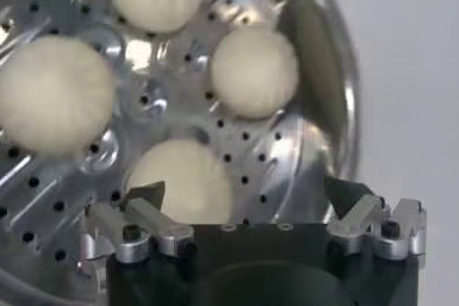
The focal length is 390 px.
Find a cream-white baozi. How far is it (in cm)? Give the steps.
Location: (53, 91)
Edge pixels: (39, 151), (67, 37)
Size in pixels = √((67 − 39)² + (151 − 37)²) = 117 px
Actual size ≈ 7.3 cm
Depth = focal length × actual size ÷ size in pixels = 390 × 7.3 ÷ 117 = 24.3 cm
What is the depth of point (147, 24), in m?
0.300
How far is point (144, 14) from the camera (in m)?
0.294
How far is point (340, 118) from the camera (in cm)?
29.3
